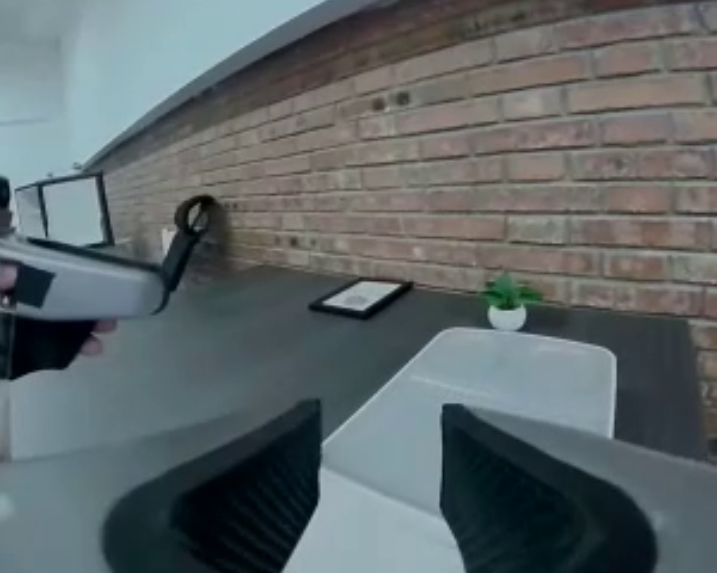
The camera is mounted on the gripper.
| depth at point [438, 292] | 0.80 metres |
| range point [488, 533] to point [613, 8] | 0.71 metres |
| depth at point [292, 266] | 1.17 metres |
